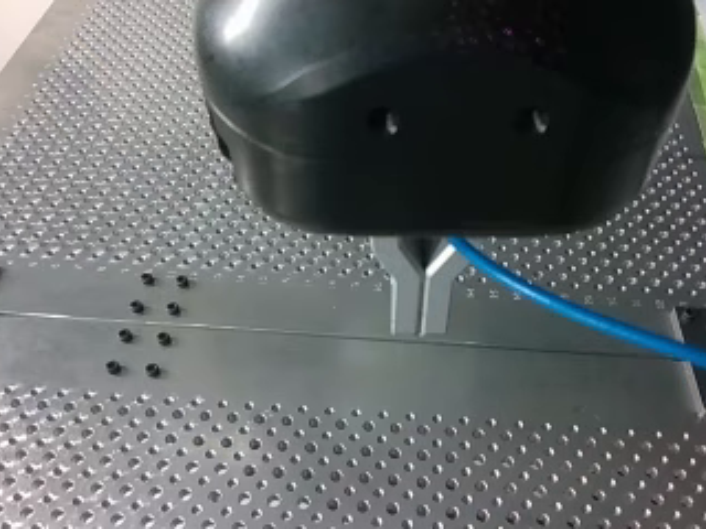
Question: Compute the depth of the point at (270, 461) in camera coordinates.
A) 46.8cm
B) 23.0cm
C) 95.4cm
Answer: A) 46.8cm

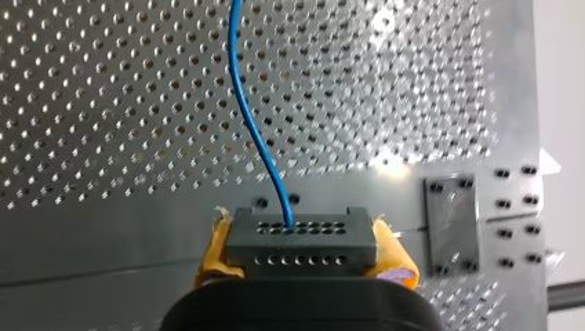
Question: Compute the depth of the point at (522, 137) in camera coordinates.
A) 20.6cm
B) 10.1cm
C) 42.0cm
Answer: C) 42.0cm

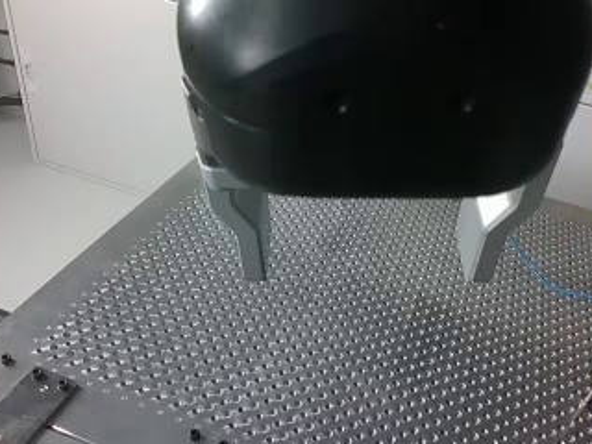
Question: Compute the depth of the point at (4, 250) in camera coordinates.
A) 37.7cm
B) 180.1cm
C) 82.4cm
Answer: B) 180.1cm

